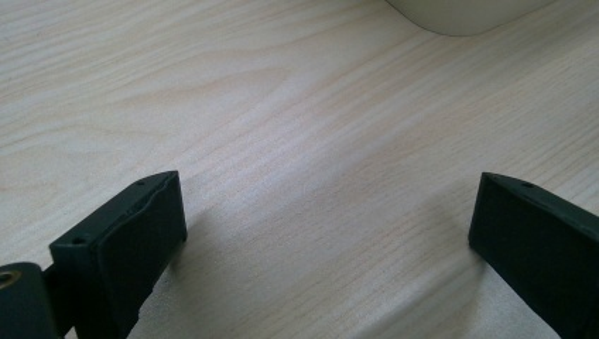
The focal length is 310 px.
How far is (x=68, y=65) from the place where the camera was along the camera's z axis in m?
0.132

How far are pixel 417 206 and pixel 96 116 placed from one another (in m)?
0.125

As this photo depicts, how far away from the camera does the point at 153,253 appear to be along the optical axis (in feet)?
0.236

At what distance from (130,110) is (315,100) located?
74 mm

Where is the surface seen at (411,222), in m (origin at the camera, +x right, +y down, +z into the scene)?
(0.037, 0.017, 0.101)

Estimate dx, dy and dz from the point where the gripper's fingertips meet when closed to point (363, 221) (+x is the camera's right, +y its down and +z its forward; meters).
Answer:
(0.012, 0.010, -0.012)

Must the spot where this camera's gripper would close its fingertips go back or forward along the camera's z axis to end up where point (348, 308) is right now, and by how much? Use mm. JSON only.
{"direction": "back", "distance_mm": 23}

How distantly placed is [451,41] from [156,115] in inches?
5.16

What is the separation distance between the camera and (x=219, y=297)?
0.092m

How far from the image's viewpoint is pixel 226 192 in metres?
0.106

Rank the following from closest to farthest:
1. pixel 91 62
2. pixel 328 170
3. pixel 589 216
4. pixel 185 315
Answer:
pixel 589 216
pixel 185 315
pixel 328 170
pixel 91 62

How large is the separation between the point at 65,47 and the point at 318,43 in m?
0.114

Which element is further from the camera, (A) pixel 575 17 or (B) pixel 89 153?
(A) pixel 575 17

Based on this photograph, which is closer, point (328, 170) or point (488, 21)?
point (328, 170)

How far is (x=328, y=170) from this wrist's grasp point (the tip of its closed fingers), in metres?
0.008

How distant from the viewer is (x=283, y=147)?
0.114 m

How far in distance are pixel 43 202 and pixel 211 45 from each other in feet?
0.290

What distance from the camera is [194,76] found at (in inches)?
5.06

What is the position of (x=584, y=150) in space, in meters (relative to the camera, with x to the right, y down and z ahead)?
(0.105, -0.007, 0.112)

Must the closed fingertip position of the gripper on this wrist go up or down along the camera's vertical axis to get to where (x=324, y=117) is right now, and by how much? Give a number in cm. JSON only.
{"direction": "up", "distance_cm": 2.8}

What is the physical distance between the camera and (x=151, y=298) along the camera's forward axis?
9.1 centimetres

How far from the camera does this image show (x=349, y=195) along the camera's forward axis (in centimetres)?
10.5

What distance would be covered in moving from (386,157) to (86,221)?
0.299ft

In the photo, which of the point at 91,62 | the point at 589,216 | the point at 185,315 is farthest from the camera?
the point at 91,62

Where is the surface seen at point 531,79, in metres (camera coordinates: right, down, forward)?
(0.097, -0.038, 0.127)

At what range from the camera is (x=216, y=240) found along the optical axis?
9.9 cm

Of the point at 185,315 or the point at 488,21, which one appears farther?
the point at 488,21
